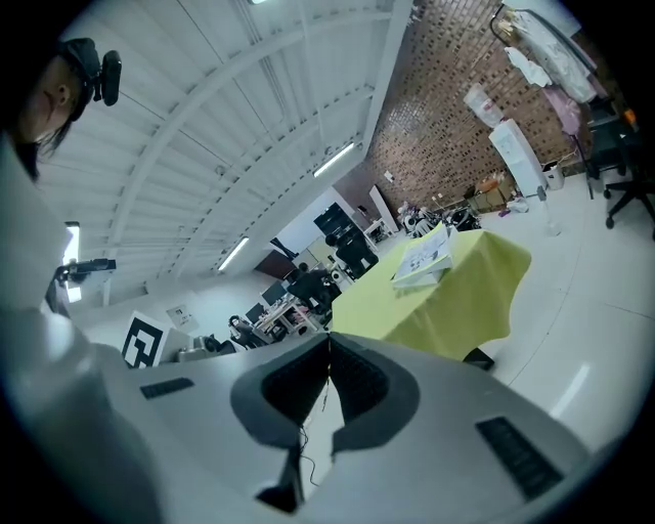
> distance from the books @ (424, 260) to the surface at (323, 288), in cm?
216.3 cm
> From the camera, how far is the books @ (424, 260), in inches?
16.3 in
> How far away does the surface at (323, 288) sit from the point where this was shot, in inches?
98.6 in
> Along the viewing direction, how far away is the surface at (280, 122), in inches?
73.4 in
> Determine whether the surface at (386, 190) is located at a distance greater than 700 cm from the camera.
Nope
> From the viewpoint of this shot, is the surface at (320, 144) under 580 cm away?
Yep
